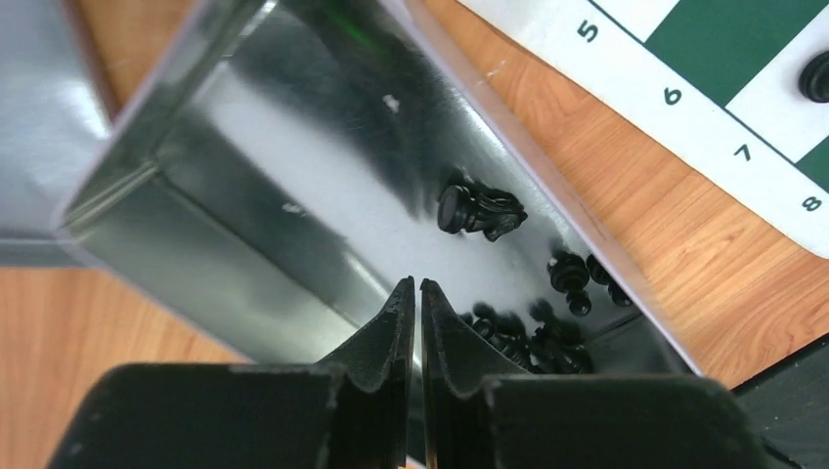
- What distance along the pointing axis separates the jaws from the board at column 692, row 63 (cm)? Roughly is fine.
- approx. 5 cm
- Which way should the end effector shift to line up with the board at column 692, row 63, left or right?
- right
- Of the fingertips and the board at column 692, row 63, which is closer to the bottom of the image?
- the fingertips
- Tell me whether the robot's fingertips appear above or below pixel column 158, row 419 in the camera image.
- above
